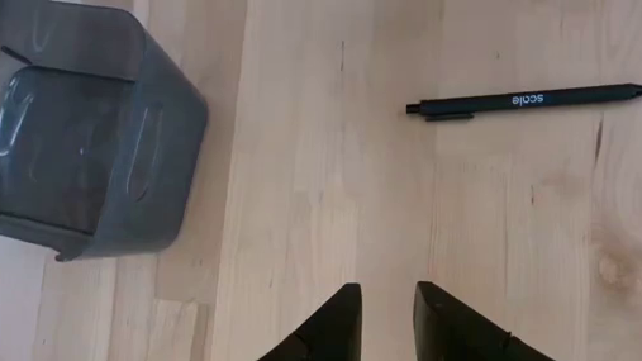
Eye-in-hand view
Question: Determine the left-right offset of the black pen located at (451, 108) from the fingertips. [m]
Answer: 0.054 metres right

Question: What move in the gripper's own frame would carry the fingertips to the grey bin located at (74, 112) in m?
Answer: 0.225 metres left; 0.036 metres up; 0.231 metres forward

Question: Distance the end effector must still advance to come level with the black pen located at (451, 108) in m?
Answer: Roughly 0.177 metres

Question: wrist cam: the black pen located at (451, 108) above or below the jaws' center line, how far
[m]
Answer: 0.041 metres up

